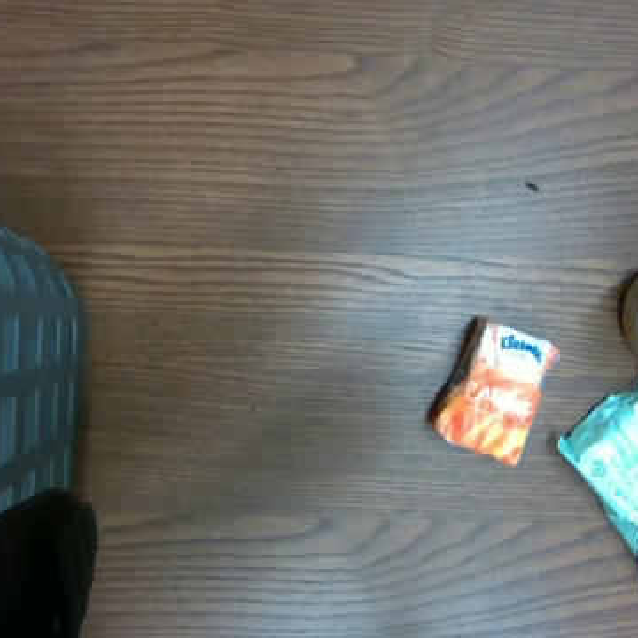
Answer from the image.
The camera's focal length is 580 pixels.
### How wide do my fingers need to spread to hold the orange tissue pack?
Approx. 4.9cm.

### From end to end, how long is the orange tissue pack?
Approx. 7.2cm.

